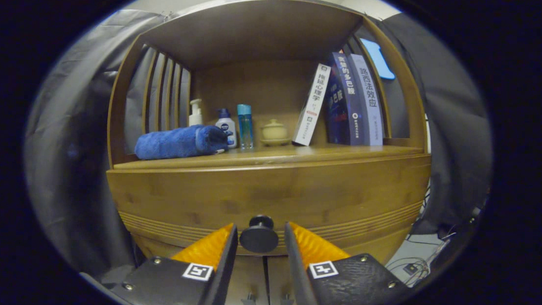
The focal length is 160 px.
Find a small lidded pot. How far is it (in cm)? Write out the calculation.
Location: (274, 132)
Edges: (261, 132), (287, 132)
Span in pixels = 287 − 261 = 26 px
Physical span ≈ 6.8 cm
Depth = focal length × physical span ÷ span in pixels = 160 × 6.8 ÷ 26 = 41.8 cm
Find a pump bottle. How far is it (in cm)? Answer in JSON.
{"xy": [195, 112], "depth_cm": 44.4}
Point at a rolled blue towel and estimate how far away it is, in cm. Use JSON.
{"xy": [179, 142], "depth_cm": 24.0}
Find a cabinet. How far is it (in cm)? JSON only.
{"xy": [259, 275], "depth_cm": 17.8}
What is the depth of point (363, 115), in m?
0.277
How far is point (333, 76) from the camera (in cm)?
31.3
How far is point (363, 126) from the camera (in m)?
0.282
